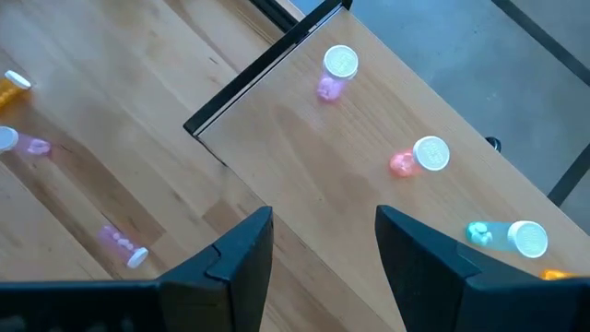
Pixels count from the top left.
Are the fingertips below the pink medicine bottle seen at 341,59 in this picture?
Yes.

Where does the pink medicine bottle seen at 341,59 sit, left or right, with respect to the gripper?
For the pink medicine bottle seen at 341,59, it's right.

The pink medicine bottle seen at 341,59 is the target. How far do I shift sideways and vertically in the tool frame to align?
The sideways and vertical offset from the gripper's axis to the pink medicine bottle seen at 341,59 is 2.0 centimetres right and 5.2 centimetres up.

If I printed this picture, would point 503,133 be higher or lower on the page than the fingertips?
Point 503,133 is higher in the picture.

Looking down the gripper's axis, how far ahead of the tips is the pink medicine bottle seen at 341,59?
14.8 centimetres along the approach axis.

